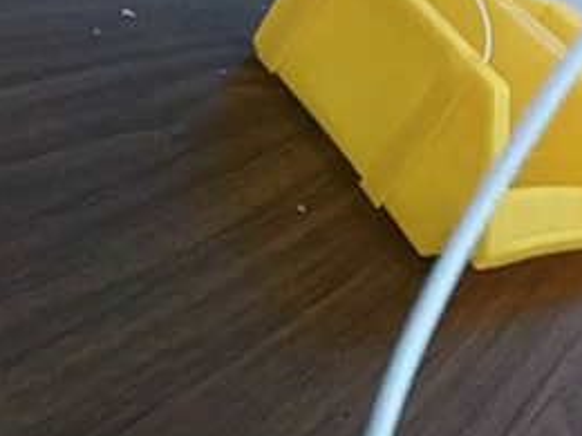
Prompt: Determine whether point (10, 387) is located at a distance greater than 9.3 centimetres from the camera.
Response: yes

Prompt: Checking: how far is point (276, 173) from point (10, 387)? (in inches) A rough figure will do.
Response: about 6 inches

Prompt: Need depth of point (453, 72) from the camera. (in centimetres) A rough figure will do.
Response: about 27 centimetres

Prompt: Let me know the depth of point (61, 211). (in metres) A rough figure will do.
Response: about 0.22 metres

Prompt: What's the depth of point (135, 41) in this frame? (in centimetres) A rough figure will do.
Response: about 33 centimetres

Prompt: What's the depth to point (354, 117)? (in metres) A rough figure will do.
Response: about 0.32 metres

